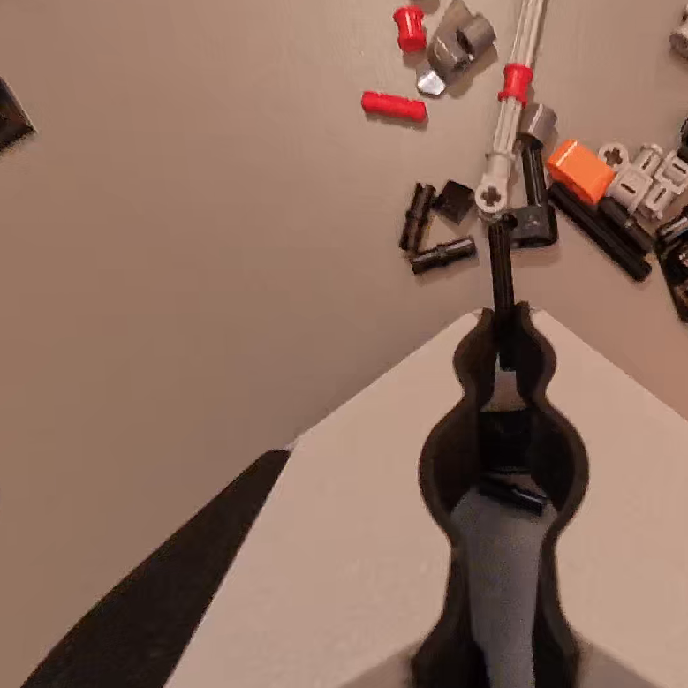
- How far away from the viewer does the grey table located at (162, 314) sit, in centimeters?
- 18.7 centimetres
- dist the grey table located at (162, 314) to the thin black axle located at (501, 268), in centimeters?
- 8.3 centimetres
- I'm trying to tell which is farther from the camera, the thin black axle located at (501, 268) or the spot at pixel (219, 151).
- the spot at pixel (219, 151)
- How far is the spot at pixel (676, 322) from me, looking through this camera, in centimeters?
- 15.6 centimetres
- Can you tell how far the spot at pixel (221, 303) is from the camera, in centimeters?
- 18.4 centimetres
